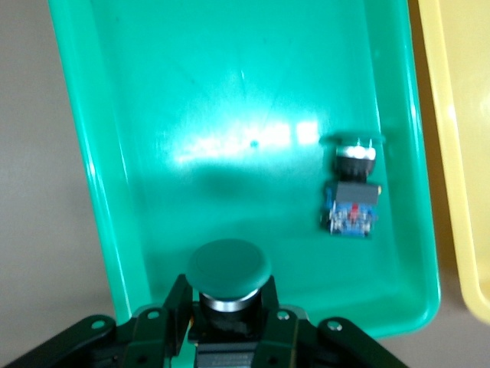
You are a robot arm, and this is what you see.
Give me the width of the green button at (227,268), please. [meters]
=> 0.037
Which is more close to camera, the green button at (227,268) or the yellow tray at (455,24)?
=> green button
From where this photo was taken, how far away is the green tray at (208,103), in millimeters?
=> 237
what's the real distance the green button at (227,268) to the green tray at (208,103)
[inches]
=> 5.8
